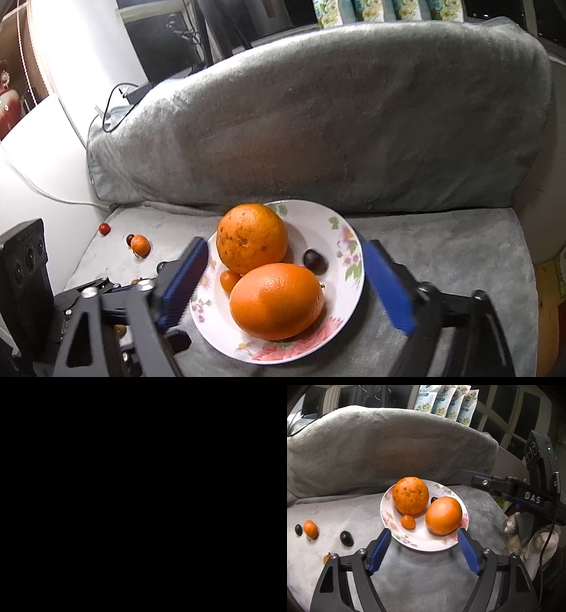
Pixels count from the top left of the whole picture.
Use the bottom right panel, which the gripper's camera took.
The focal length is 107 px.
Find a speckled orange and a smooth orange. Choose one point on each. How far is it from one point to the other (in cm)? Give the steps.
Speckled orange: pixel (410, 495), depth ≈ 18.0 cm
Smooth orange: pixel (443, 515), depth ≈ 16.5 cm
Gap in the image plane ≈ 6.2 cm
Depth gap = 18.0 − 16.5 = 1.5 cm
Total distance = √(gap in the image plane² + depth gap²) = √(6.2² + 1.5²) = 6.4 cm
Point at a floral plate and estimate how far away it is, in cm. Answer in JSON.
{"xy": [421, 543], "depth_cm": 16.1}
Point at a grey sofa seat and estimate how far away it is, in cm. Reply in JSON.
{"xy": [419, 573], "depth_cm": 14.2}
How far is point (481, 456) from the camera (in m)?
0.30
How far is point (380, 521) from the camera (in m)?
0.20
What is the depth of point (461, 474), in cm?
12.5
